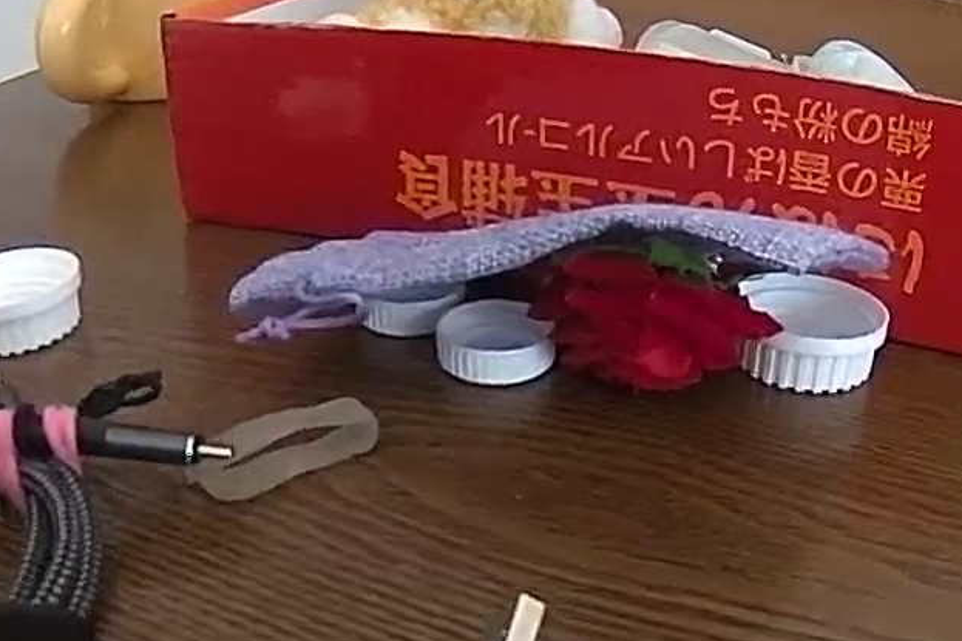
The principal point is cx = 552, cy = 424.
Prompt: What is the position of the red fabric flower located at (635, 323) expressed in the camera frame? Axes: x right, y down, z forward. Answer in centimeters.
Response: (2.3, -3.2, 25.7)

